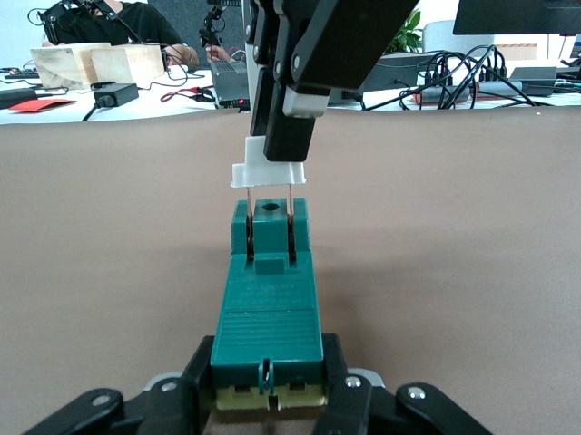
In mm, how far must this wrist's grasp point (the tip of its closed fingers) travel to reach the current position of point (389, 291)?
77

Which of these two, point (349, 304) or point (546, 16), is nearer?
point (349, 304)

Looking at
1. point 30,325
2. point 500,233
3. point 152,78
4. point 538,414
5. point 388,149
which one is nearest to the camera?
point 538,414

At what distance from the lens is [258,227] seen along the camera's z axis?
0.18 metres

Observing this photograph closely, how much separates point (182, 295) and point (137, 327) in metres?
0.03

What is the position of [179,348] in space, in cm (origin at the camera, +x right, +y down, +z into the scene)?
(-5.5, 6.1, 16.9)

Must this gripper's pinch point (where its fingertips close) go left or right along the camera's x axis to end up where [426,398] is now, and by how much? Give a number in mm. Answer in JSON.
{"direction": "right", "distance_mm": 50}

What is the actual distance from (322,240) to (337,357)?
0.383 ft

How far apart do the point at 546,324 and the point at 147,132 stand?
0.50 m

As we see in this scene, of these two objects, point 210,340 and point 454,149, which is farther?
point 454,149

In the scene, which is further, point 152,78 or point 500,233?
point 152,78

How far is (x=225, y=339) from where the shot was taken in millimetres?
136

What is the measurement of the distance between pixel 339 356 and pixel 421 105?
23.62 inches

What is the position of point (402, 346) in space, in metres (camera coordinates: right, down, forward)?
(0.052, 0.059, 0.166)

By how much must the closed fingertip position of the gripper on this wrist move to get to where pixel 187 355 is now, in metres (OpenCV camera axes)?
(-0.040, 0.001, 0.001)

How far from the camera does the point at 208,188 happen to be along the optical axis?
32.9 cm

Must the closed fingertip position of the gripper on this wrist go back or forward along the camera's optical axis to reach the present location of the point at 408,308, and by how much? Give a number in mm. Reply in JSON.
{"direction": "forward", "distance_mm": 23}

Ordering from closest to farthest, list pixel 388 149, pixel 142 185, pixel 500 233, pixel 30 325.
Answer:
pixel 30 325
pixel 500 233
pixel 142 185
pixel 388 149

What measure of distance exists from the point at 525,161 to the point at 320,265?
28.6cm

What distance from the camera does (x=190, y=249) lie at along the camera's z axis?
243mm

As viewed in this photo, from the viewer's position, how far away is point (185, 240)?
0.829ft

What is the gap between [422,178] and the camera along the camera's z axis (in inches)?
13.31

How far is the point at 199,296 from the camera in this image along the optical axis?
7.91 inches

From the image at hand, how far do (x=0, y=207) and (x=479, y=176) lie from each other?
1.449ft

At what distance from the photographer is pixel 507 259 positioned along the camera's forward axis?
22.2cm

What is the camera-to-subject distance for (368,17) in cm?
12.7

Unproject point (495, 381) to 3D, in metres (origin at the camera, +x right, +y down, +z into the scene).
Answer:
(0.086, 0.068, 0.148)
